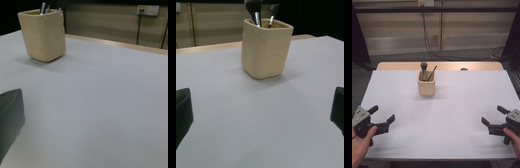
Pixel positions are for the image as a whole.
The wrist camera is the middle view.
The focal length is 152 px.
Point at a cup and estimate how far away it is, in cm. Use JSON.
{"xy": [266, 48], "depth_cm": 28.0}
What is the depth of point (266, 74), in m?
0.319
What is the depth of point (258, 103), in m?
0.264
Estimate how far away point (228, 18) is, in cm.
155.2
